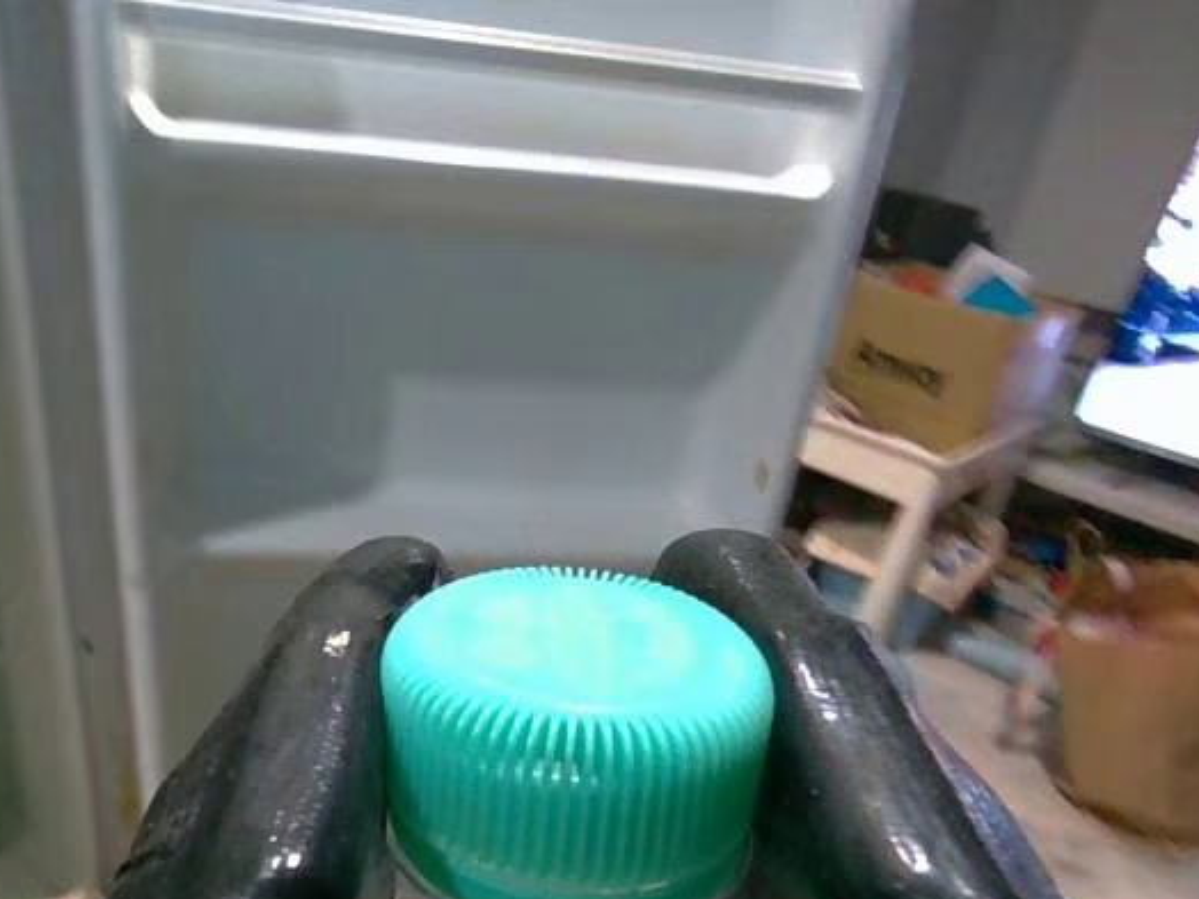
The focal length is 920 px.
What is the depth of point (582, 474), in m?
0.583
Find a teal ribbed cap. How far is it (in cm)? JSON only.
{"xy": [582, 714], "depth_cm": 6.4}
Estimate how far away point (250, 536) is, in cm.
50.6
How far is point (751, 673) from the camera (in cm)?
7.0
